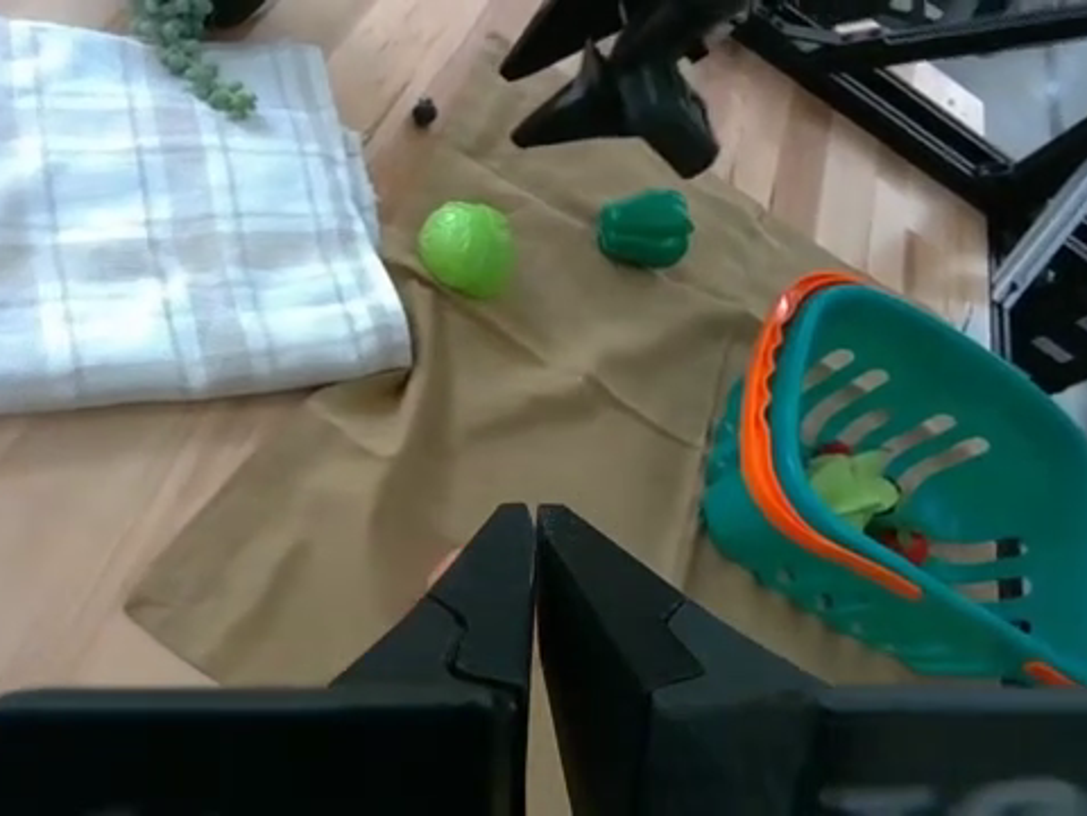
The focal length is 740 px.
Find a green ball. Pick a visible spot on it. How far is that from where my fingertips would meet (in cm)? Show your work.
Where the fingertips would meet: at (546, 542), depth ≈ 11.0 cm
Green ball: at (465, 239), depth ≈ 37.6 cm
Forward = object depth - fingertip depth = 37.6 - 11.0 = 26.6 cm
Right of the fingertips ≈ -1.7 cm
Down from the fingertips ≈ -10.9 cm
Total distance = √(forward² + right² + down²) = √(26.6² + (-1.7)² + (-10.9)²) = 28.8 cm
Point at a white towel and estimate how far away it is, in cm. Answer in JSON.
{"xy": [44, 241], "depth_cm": 30.8}
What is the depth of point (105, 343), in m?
0.300
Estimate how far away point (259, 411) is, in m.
0.334
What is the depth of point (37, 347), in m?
0.288
